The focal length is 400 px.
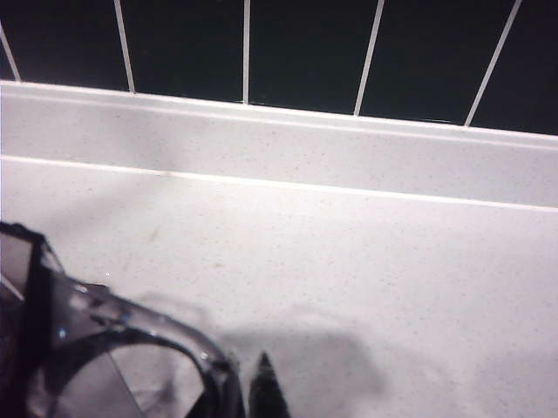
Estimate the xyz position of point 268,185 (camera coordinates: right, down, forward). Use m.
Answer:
(-0.011, -0.016, 0.299)

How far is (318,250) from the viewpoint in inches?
9.97

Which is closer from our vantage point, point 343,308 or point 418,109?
point 343,308

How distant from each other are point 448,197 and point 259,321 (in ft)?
0.587

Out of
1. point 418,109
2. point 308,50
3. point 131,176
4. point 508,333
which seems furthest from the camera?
point 131,176

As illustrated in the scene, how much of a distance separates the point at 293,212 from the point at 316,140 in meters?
0.053

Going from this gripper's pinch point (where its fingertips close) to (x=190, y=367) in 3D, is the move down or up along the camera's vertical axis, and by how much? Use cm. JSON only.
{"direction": "down", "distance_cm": 3.9}

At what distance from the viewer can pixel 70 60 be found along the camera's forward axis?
0.260m

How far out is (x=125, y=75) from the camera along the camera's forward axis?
0.266 m

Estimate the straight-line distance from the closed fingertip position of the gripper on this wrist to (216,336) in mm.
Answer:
112

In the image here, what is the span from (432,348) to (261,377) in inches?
3.52

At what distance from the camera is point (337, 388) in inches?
7.33

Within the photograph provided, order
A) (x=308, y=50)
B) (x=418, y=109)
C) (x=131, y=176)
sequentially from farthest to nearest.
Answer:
(x=131, y=176) → (x=418, y=109) → (x=308, y=50)

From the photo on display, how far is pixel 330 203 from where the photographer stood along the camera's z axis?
290mm

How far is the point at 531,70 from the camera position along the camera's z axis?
253mm

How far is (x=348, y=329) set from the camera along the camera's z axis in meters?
0.211

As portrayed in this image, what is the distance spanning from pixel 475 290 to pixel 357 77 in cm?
15.2

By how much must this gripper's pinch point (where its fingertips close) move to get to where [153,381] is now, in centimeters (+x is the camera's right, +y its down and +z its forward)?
(-5.1, 4.3, 8.6)

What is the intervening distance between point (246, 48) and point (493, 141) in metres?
0.178

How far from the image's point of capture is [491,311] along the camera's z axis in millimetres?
227

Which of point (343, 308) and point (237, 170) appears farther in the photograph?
point (237, 170)

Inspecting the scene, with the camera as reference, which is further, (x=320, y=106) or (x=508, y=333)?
(x=320, y=106)

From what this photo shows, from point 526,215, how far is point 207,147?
24.1cm

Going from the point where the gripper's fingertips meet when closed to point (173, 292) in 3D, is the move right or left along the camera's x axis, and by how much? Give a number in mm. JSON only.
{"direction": "left", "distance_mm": 53}

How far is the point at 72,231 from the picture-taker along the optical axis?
24.8cm

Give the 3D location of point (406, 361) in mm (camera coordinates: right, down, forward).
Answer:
(61, 77, 199)

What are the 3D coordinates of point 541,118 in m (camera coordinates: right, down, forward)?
(0.178, -0.061, 0.274)
